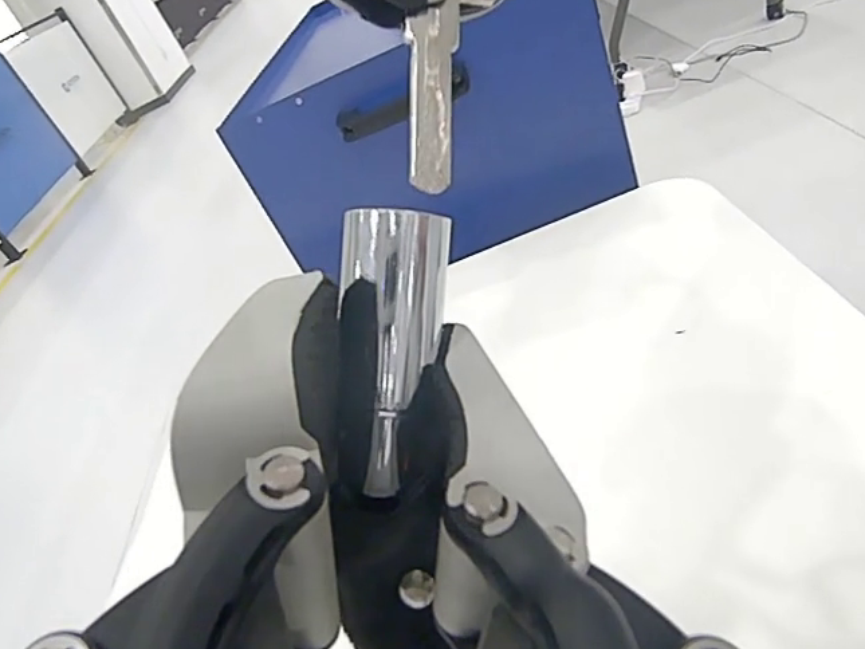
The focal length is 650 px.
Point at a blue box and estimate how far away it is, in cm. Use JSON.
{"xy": [538, 126], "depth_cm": 66.4}
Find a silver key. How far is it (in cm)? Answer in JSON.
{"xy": [431, 34], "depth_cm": 11.6}
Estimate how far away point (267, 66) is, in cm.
85.8
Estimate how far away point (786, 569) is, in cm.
32.5
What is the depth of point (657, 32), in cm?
246.4
